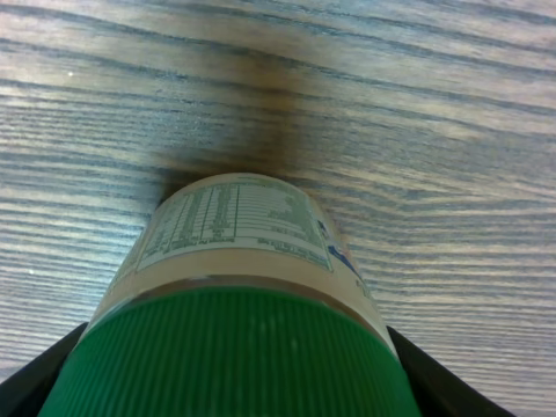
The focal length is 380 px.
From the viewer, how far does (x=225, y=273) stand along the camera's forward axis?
66mm

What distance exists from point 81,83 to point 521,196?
0.453 feet

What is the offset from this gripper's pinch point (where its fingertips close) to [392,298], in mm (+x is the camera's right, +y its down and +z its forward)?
(49, -3, 43)

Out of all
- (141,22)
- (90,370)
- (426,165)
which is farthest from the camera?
(426,165)

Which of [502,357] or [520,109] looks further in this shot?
[502,357]

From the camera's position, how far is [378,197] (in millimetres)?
122

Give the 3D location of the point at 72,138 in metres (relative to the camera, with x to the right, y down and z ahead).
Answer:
(-0.063, -0.021, 0.109)

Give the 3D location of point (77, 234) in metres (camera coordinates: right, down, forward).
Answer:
(-0.068, 0.009, 0.121)

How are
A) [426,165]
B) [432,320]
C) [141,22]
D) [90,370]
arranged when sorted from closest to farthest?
[90,370] → [141,22] → [426,165] → [432,320]

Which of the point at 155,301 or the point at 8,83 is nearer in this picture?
the point at 155,301

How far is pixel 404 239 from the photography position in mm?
128

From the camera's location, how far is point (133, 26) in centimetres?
9.8

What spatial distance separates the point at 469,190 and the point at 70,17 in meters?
0.127

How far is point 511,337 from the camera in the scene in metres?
0.146

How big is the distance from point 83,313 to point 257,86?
10.3cm

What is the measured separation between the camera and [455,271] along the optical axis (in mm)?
134

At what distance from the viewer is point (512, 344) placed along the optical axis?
0.485ft

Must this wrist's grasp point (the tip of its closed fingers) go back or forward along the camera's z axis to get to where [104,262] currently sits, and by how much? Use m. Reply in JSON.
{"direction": "forward", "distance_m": 0.031}

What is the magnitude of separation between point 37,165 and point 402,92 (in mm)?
112

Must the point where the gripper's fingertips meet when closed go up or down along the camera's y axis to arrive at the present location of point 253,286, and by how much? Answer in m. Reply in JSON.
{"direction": "up", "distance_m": 0.021}

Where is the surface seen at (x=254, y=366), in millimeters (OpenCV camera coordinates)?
(-3, 22, 52)

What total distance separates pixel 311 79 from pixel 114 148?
0.062 metres

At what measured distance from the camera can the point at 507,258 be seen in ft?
0.436

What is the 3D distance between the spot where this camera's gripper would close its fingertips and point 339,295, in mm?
36

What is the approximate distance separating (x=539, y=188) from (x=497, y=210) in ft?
0.044

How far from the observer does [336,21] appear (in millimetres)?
101

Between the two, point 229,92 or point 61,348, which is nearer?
point 61,348
